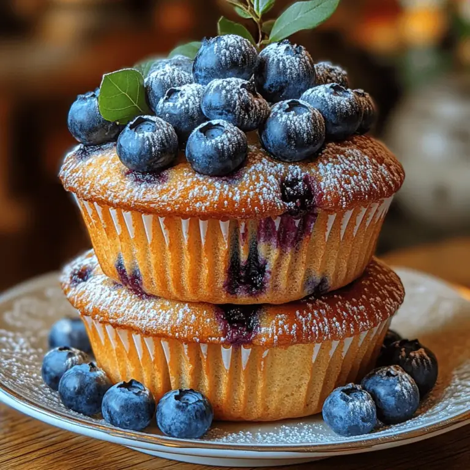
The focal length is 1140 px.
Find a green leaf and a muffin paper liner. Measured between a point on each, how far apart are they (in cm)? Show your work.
Green leaf: at (122, 96), depth ~ 26.4 cm
Muffin paper liner: at (233, 251), depth ~ 26.4 cm
Difference in the image plane ~ 4.4 cm
Depth difference = 26.4 - 26.4 = 0.0 cm
Straight-line distance = sqrt(difference in the image plane**2 + depth difference**2) = sqrt(4.4**2 + 0.0**2) = 4.4 cm
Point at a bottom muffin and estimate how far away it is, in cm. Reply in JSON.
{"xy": [238, 342], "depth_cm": 26.7}
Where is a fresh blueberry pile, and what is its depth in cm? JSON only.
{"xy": [232, 103], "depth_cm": 25.5}
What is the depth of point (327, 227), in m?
0.267
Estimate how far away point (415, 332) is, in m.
0.336
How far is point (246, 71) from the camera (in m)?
0.264
